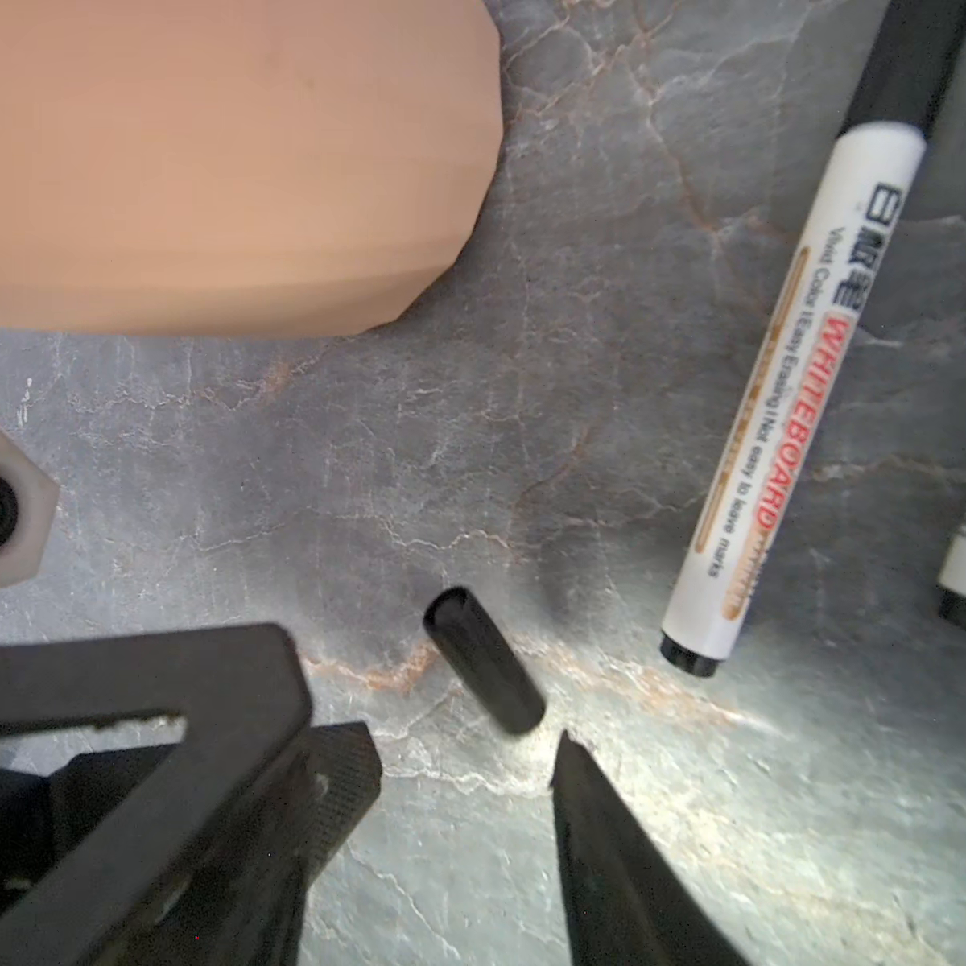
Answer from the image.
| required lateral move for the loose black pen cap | right |
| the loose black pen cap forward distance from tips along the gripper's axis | 1.9 in |
